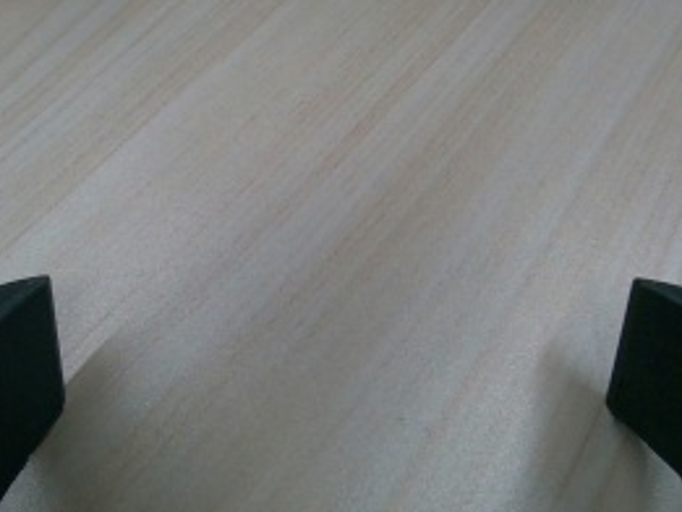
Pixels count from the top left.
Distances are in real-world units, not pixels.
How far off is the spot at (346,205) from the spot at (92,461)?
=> about 6.6 cm
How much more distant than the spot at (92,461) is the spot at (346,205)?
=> about 2.7 cm
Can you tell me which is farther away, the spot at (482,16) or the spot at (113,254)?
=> the spot at (482,16)
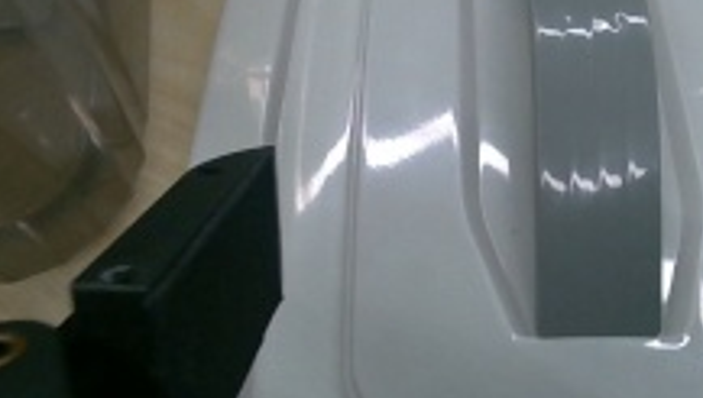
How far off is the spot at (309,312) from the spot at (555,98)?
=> about 6.4 cm
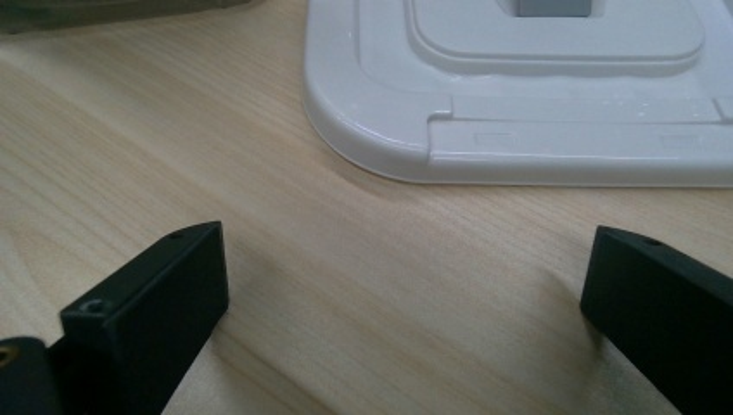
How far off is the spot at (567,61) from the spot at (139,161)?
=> about 14.0 cm
